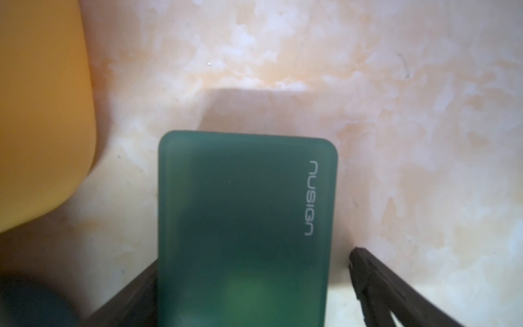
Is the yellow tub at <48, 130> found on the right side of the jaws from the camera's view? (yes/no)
no
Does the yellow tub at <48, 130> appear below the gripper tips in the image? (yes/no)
no
